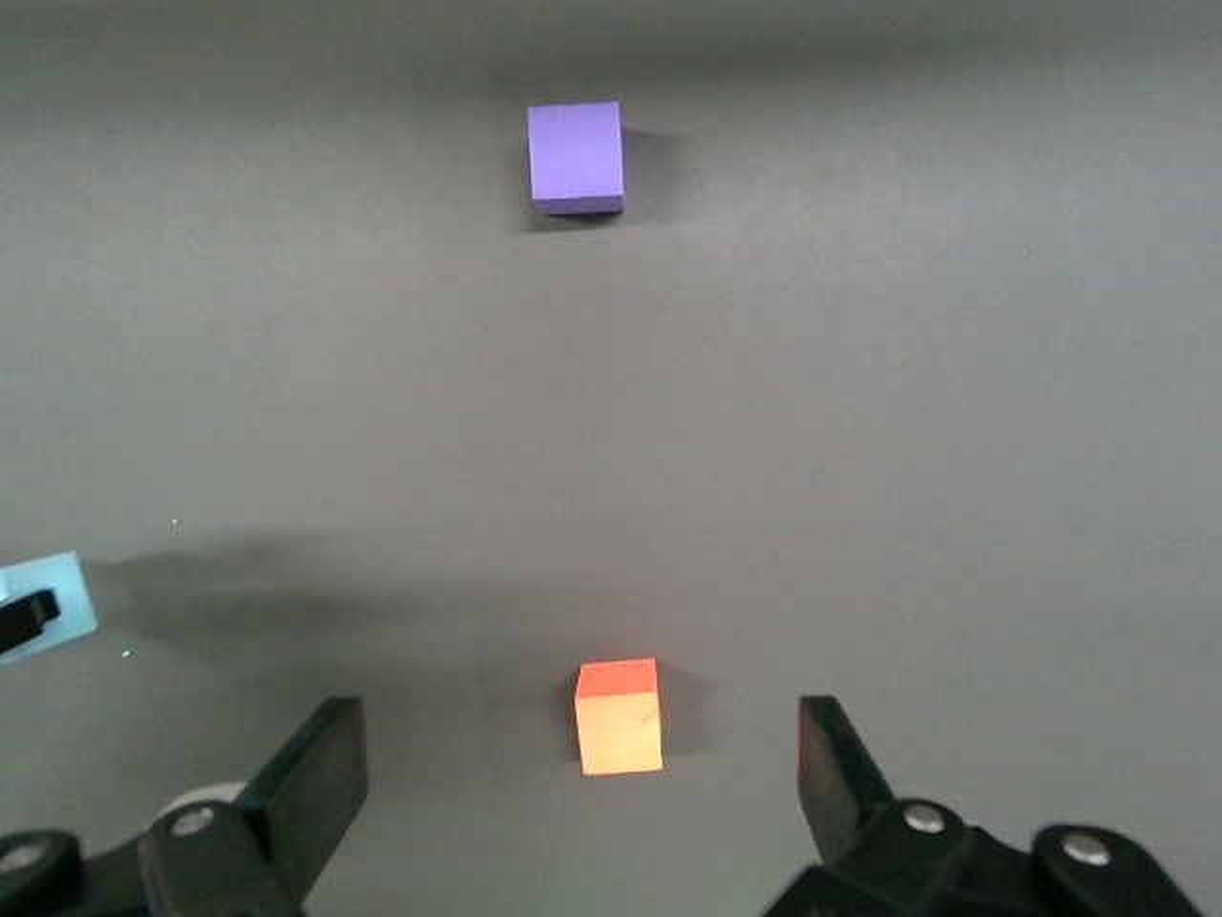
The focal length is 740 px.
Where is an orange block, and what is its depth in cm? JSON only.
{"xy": [619, 717], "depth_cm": 55.2}
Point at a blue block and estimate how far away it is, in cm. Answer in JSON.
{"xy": [73, 597], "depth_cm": 54.8}
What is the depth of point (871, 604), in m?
0.580
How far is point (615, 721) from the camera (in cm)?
55.2
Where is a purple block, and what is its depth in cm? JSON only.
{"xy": [579, 155], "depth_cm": 48.9}
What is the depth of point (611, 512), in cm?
57.8
